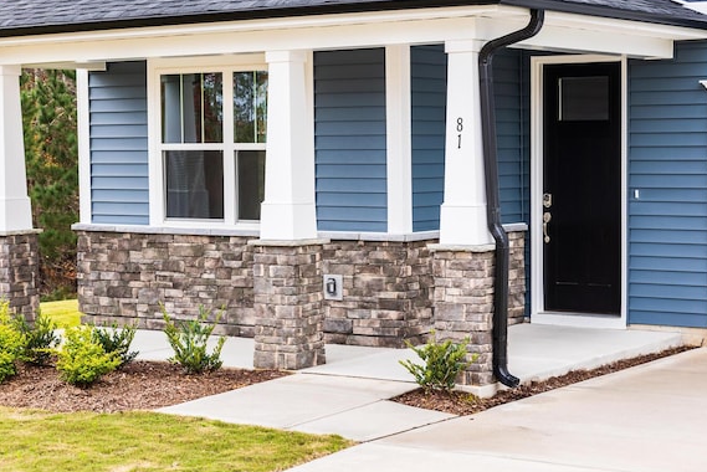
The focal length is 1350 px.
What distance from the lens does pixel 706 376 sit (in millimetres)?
10880

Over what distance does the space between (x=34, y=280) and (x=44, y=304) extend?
16.0 feet

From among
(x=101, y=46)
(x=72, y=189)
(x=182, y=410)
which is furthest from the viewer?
(x=72, y=189)

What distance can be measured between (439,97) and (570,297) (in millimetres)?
2571

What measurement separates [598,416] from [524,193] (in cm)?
434

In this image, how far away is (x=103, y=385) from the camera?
10.5 m

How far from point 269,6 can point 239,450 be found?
3816 mm

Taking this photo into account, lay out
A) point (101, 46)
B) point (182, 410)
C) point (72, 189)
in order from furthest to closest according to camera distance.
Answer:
point (72, 189) → point (101, 46) → point (182, 410)

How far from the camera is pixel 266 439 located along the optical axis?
28.0 ft

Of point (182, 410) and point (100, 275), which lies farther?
point (100, 275)

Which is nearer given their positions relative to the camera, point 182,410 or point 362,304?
point 182,410

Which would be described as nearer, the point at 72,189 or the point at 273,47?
the point at 273,47

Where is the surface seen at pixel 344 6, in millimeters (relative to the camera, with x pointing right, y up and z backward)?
(-65, 1718, -10119)

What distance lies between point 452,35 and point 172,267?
15.2 feet

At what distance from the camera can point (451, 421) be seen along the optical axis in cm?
921

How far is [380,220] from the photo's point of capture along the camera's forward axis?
39.3ft

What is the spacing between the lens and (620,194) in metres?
12.8

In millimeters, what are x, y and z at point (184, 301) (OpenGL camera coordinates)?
(-1658, -640, -13259)

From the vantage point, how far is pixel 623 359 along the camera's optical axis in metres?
11.6

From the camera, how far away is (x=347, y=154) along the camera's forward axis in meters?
12.2

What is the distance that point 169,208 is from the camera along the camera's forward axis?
1348 cm

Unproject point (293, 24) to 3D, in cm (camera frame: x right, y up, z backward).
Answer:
(-46, 165, -1050)

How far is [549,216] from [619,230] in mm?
729
